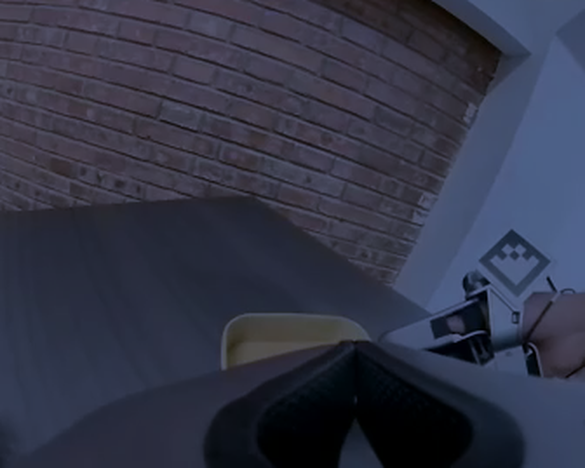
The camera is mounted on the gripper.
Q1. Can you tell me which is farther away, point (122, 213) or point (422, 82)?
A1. Point (422, 82).

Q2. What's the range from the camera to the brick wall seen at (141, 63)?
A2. About 57.7 cm.

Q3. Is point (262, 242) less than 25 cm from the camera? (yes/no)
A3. No.

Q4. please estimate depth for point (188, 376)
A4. About 24.5 cm.

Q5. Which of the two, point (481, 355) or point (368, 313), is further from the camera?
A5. Point (368, 313).

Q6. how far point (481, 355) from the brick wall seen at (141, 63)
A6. About 88.8 cm.

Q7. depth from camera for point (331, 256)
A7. About 55.2 cm.

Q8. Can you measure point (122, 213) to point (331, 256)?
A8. About 41.1 cm.

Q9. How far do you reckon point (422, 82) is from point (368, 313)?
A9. About 62.2 cm.

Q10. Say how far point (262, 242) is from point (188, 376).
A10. About 30.4 cm.

